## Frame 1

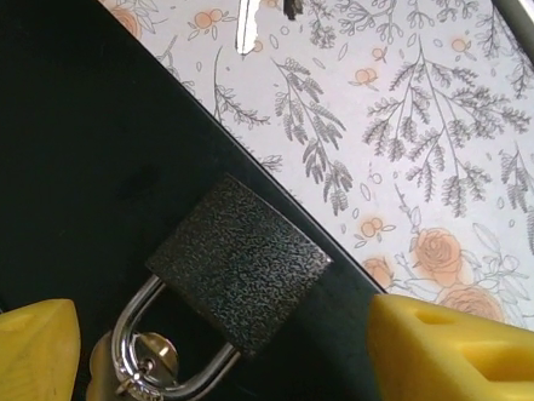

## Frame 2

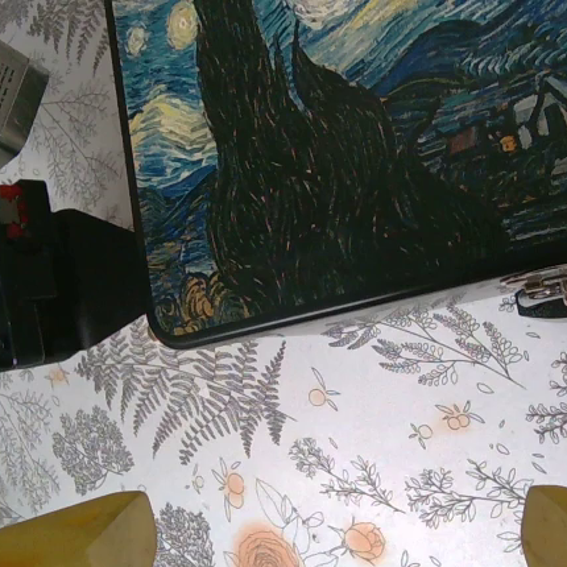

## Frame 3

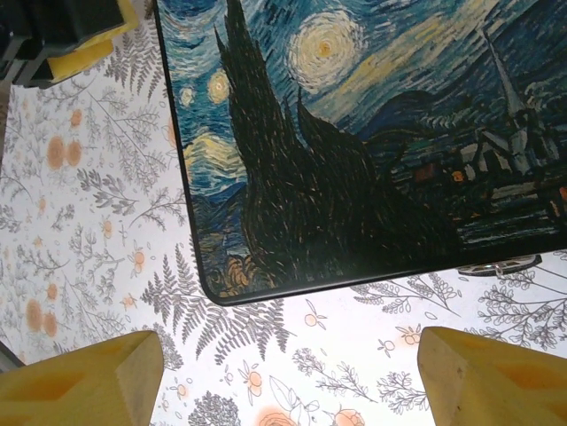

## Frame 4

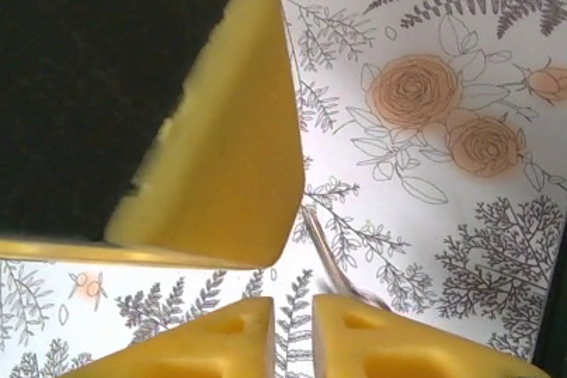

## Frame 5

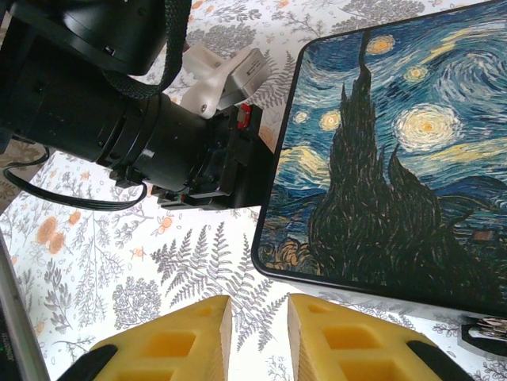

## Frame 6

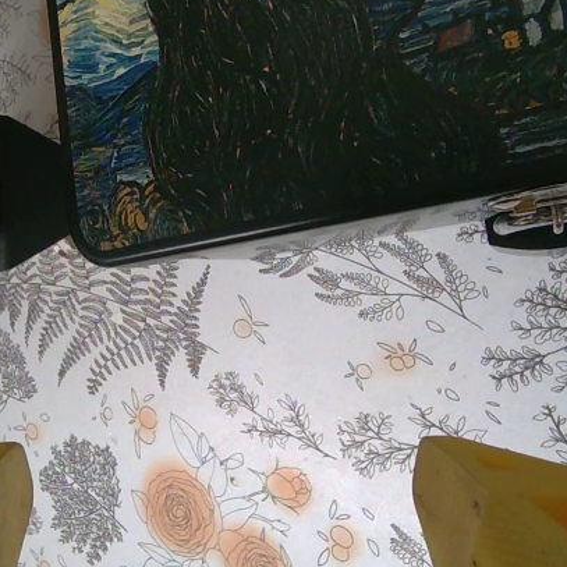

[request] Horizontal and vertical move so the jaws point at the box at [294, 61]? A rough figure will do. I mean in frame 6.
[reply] The offset is 0.02 meters right and 0.06 meters up.
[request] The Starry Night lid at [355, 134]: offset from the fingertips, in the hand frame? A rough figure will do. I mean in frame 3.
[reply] 0.02 meters right, 0.04 meters up and 0.06 meters forward in the gripper frame.
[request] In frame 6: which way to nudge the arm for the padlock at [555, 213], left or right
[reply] From what I can see, right.
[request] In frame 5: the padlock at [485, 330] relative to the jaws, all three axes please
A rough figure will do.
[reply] 0.10 meters right, 0.05 meters down and 0.03 meters forward, relative to the hand.
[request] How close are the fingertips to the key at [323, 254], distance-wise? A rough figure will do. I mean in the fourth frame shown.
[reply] That's about 0.13 meters.
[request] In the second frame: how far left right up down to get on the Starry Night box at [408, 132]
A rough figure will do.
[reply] 0.02 meters right and 0.06 meters up should do it.
